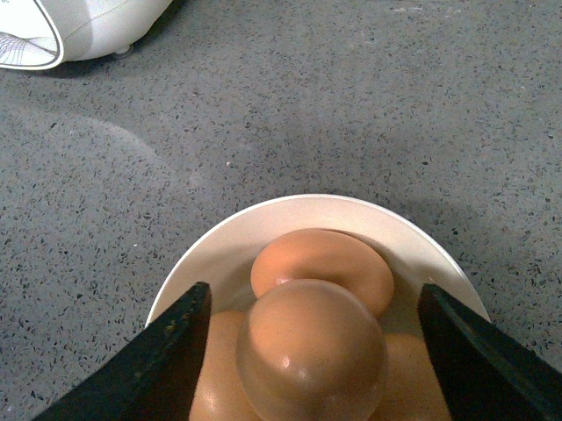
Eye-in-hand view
How far back from the lens is the spot at x=529, y=212, in inches? Roughly is fine. Say it as you would aloud.
Seven inches.
Need depth of the spot at x=306, y=258 from the camera. (Unit: inches) Roughly is fine. Say it as you would aloud.
Five inches.
Which is farther from the spot the photo was taken from, the spot at x=377, y=389 or the spot at x=144, y=319?
The spot at x=144, y=319.
Checking: how far is the spot at x=209, y=279 from my camera right now, in inches? Roughly is fine. Say it as you would aloud.
Five inches.
Camera distance of the spot at x=537, y=345, in inches? Roughly is fine. Say it as you would aloud.
Six inches.
Please tell me the depth of the spot at x=388, y=46 as seen from the camera. (Unit: inches) Roughly is fine. Say it as you would aloud.
Nine inches.
Judging from the image, how far is the spot at x=529, y=212 from the spot at x=209, y=279, in inches? Roughly is fine. Say it as you would aloud.
Six inches.
